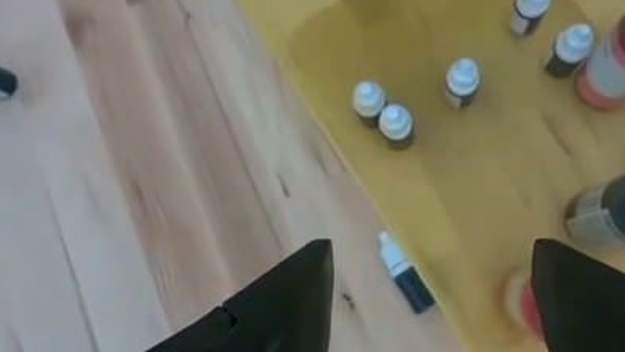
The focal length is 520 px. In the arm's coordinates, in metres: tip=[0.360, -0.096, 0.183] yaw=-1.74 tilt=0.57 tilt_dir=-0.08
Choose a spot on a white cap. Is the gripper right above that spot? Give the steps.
White cap: at (462, 76)
Spot straight below the gripper: (422, 271)
Gap right in the picture ≈ 0.023 m
Gap up in the picture ≈ 0.103 m
Picture right, in the arm's axes = (cos(yaw), sin(yaw)) = (cos(-1.74), sin(-1.74)) = (-0.168, -0.986)
Picture up, in the arm's axes = (-sin(yaw), cos(yaw)) = (0.986, -0.168)
Move = gap right × picture right + gap up × picture up = 0.023 × (-0.168, -0.986) + 0.103 × (0.986, -0.168) = (0.098, -0.040) m
Goal = tip + move = (0.360, -0.096) + (0.098, -0.040) = (0.458, -0.136) m
Distance to move = √(0.098² + (-0.040)²) = 0.106 m
Lined up (within 0.02 m)? 0.106 ≥ 0.02, so no
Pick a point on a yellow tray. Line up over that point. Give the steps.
Yellow tray: at (376, 23)
Spot straight below the gripper: (422, 271)
Gap right in the picture ≈ -0.027 m
Gap up in the picture ≈ 0.155 m
Picture right, in the arm's axes = (cos(yaw), sin(yaw)) = (cos(-1.74), sin(-1.74)) = (-0.168, -0.986)
Picture up, in the arm's axes = (-sin(yaw), cos(yaw)) = (0.986, -0.168)
Move = gap right × picture right + gap up × picture up = -0.027 × (-0.168, -0.986) + 0.155 × (0.986, -0.168) = (0.157, 0.001) m
Goal = tip + move = (0.360, -0.096) + (0.157, 0.001) = (0.517, -0.095) m
Distance to move = √(0.157² + 0.001²) = 0.157 m
Already lined up (within 0.02 m)? 0.157 ≥ 0.02, so no
